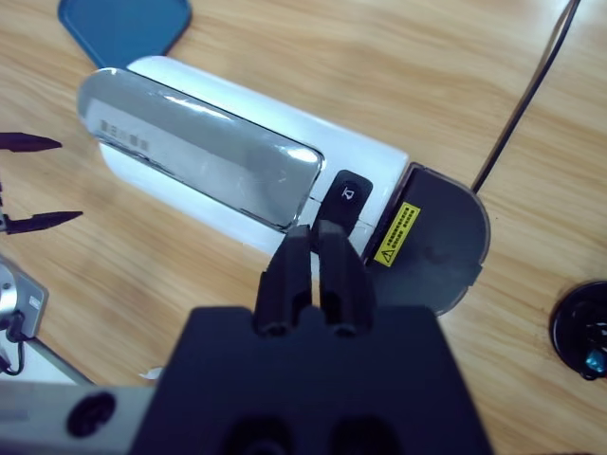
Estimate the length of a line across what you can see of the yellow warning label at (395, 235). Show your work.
Physical size ~ 4.6 cm
Opposite edges: (381, 264), (412, 205)
Size in the image = sqrt((412 - 381)**2 + (264 - 205)**2) = 67 px
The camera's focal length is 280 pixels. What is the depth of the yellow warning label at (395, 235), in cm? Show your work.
Distance = focal length * physical size / size in the image = 280 * 4.6 / 67 = 19.2 cm
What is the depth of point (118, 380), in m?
0.461
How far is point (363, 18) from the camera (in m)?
0.359
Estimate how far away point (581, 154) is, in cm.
31.4
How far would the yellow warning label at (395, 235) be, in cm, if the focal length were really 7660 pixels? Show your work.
Distance = focal length * physical size / size in the image = 7660 * 4.6 / 67 = 525.9 cm
